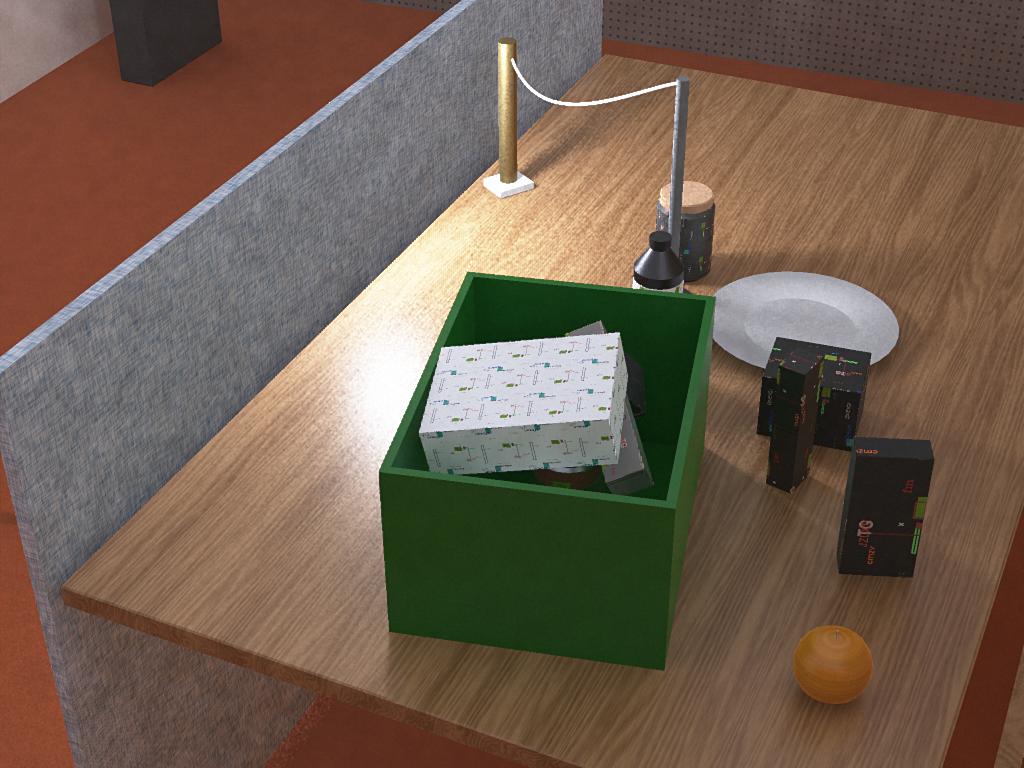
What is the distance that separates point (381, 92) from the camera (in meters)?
2.244

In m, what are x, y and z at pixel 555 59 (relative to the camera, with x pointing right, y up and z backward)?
(0.077, 0.573, -2.817)

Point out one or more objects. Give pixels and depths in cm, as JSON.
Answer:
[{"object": "box", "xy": [794, 419], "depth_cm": 186.2}, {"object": "jar", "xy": [691, 227], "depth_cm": 226.6}]

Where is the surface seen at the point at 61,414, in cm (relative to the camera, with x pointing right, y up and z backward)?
(-49.1, -3.3, -173.9)

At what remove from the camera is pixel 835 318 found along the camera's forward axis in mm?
2235

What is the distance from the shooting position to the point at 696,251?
7.516ft

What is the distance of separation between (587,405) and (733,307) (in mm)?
654

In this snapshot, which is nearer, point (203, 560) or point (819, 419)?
point (203, 560)

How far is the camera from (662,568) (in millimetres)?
1600

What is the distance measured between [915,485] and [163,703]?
101.4 cm

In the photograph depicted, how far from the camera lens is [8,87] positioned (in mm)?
4371

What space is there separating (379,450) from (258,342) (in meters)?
0.237

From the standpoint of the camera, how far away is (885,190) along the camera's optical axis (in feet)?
8.381

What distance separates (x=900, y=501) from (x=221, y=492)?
79.8cm

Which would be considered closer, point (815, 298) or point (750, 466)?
point (750, 466)

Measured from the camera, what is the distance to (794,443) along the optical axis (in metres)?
1.880

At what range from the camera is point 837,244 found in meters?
2.414

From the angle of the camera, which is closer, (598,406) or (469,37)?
(598,406)
